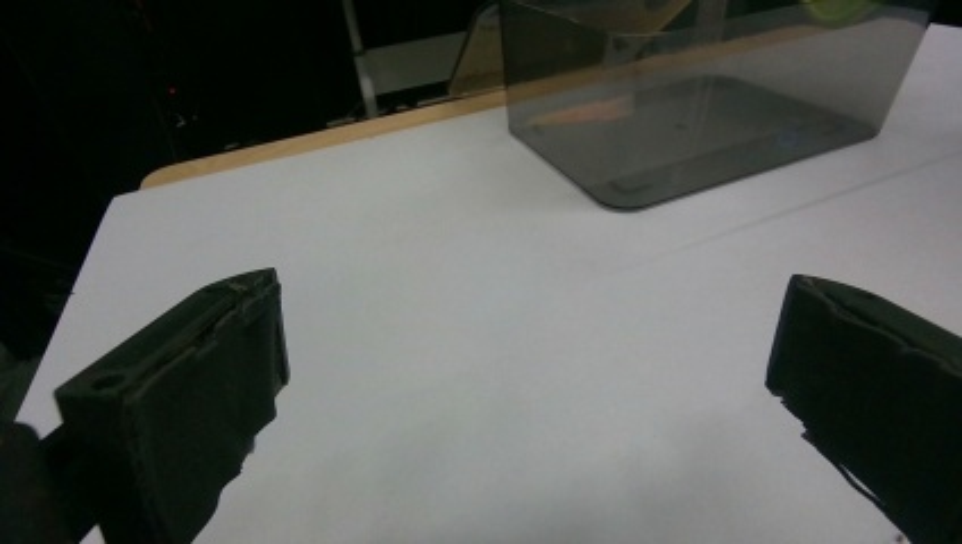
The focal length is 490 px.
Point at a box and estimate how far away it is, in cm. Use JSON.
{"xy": [677, 96], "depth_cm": 25.4}
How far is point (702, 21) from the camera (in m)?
0.43
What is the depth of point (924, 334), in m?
0.07
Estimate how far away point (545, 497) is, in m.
0.16
